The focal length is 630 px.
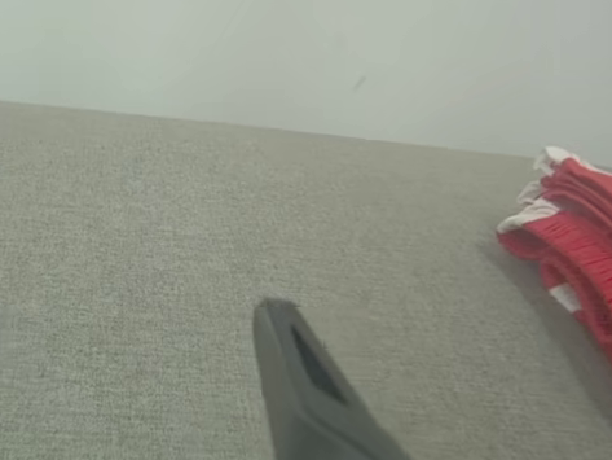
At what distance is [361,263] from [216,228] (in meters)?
0.07

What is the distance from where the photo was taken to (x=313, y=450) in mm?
85

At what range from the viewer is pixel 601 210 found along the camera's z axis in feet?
1.03

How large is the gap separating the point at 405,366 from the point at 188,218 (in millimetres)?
121

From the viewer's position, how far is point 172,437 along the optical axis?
7.67 inches

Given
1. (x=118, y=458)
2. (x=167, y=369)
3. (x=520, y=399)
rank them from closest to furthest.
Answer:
1. (x=118, y=458)
2. (x=167, y=369)
3. (x=520, y=399)

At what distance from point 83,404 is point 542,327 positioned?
8.09 inches

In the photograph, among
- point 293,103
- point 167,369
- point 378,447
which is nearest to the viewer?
point 378,447

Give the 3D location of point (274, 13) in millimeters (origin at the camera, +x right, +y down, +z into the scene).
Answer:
(-31, -197, 609)

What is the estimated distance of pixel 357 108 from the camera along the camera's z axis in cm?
67.3

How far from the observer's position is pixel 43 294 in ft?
0.75

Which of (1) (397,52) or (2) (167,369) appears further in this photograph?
(1) (397,52)

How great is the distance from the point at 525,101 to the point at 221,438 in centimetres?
60.2

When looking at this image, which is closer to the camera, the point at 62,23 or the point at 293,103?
the point at 62,23

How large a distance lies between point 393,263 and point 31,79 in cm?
41.7

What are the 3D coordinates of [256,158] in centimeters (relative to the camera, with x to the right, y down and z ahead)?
(-3.1, -4.4, 40.0)

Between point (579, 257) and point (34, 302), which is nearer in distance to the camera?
point (34, 302)

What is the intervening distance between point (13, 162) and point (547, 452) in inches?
10.87

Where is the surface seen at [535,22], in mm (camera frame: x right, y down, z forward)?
(204, -190, 684)

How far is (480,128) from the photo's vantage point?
28.37 inches

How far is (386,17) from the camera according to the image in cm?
64.1

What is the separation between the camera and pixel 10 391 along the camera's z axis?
18.7 cm

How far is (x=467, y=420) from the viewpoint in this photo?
0.24 metres
